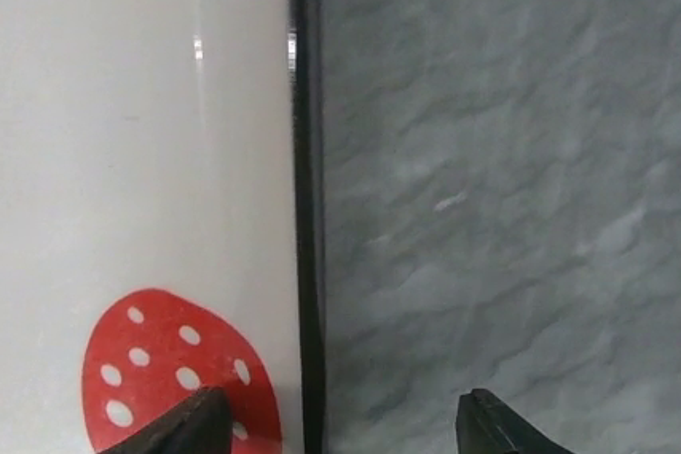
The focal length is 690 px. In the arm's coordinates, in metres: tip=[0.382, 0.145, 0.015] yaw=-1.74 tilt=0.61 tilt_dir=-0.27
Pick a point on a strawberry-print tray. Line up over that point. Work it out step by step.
Strawberry-print tray: pixel (26, 265)
Going straight down, the gripper lands at: (342, 389)
Gap right in the image ≈ -0.064 m
Gap up in the image ≈ 0.031 m
Image right, in the arm's axes = (cos(yaw), sin(yaw)) = (cos(-1.74), sin(-1.74)) = (-0.168, -0.986)
Image up, in the arm's axes = (-sin(yaw), cos(yaw)) = (0.986, -0.168)
Move = gap right × image right + gap up × image up = -0.064 × (-0.168, -0.986) + 0.031 × (0.986, -0.168) = (0.041, 0.058) m
Goal = tip + move = (0.382, 0.145) + (0.041, 0.058) = (0.423, 0.203) m
Length of the move = √(0.041² + 0.058²) = 0.071 m
Lined up to begin with (within 0.02 m)? 0.071 ≥ 0.02, so no
